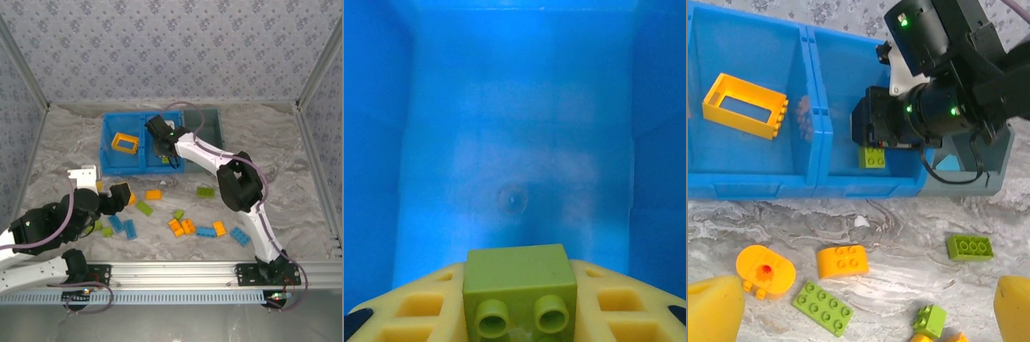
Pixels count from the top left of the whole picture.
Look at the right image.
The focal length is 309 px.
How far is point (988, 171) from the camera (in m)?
0.483
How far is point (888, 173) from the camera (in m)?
0.480
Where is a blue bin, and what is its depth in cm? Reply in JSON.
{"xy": [806, 181], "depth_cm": 36.1}
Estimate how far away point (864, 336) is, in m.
0.345
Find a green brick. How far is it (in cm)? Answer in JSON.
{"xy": [822, 307], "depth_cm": 33.9}
